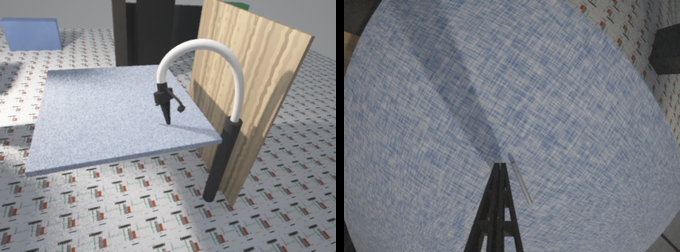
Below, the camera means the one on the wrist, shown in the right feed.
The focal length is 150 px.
Along the camera's viewing axis, the spot at pixel <588, 152> is 13.1 cm out.
By my estimate, the spot at pixel <566, 169> is 13.3 cm from the camera.
The spot at pixel <348, 110> appears at a camera distance of 10.4 cm.
The estimated distance from the spot at pixel <566, 169> to the spot at pixel <353, 100> is 25.1 cm.
